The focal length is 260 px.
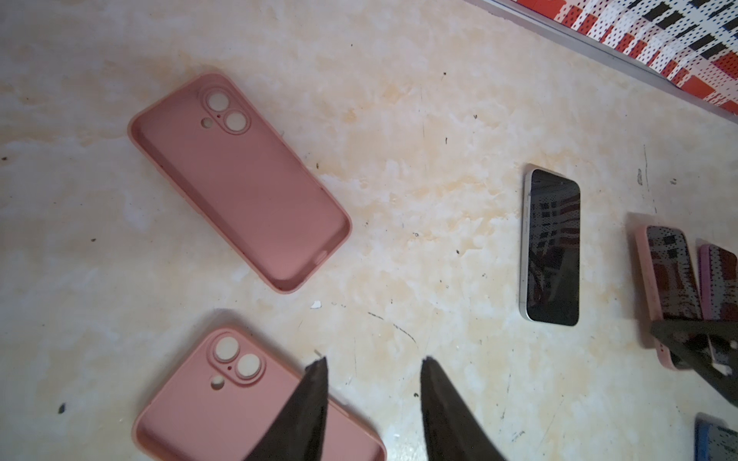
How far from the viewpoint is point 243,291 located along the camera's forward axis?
0.18m

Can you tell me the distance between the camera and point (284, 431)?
0.06 metres

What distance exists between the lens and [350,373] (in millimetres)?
195

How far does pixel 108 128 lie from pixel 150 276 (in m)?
0.09

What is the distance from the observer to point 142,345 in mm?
159

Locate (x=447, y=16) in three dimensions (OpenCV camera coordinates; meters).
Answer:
(0.079, -0.213, 0.279)

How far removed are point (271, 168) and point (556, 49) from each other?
377 millimetres

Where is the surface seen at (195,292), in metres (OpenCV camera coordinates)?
(-0.118, 0.040, 0.172)

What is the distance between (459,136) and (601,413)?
11.85 inches

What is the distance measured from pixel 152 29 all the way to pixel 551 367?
0.43 metres

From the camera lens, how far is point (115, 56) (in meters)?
0.18

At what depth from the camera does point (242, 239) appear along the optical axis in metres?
0.18

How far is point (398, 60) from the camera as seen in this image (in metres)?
0.25

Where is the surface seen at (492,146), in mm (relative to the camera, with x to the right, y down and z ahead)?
(123, -80, 272)

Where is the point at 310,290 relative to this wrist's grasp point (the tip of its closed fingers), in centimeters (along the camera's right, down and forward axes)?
(-4.7, -0.7, 10.1)

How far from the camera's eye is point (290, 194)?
0.20m

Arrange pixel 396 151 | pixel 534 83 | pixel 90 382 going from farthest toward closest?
pixel 534 83 > pixel 396 151 > pixel 90 382

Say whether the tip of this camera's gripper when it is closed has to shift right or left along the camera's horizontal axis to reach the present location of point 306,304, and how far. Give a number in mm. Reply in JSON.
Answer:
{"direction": "left", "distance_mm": 49}

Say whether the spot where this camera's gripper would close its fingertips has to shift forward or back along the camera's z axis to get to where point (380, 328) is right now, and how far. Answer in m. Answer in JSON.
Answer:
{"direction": "forward", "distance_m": 0.113}

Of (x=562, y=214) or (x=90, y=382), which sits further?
(x=562, y=214)

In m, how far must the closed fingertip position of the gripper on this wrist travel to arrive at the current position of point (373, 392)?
0.12

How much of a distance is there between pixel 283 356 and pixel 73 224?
0.15m

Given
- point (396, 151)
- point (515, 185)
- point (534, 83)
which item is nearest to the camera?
point (396, 151)

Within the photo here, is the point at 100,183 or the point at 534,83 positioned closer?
the point at 100,183

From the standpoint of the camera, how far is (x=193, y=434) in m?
0.16

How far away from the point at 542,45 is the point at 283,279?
1.284 feet
